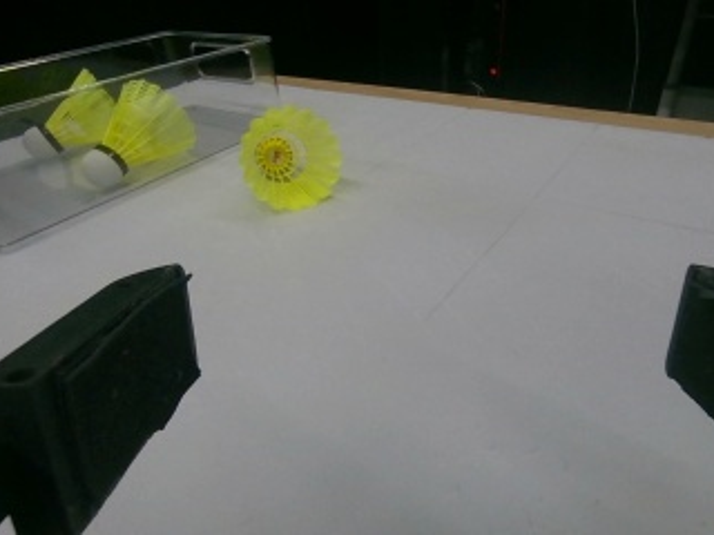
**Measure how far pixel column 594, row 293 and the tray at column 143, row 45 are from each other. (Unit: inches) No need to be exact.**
I'd say 18 inches.

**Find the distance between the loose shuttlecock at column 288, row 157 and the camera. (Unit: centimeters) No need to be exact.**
I'd estimate 32 centimeters.

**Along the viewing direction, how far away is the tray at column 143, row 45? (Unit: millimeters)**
It's roughly 467 millimeters from the lens.

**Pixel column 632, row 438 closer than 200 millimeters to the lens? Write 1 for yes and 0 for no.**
1

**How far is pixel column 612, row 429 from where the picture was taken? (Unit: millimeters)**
It's 162 millimeters away.

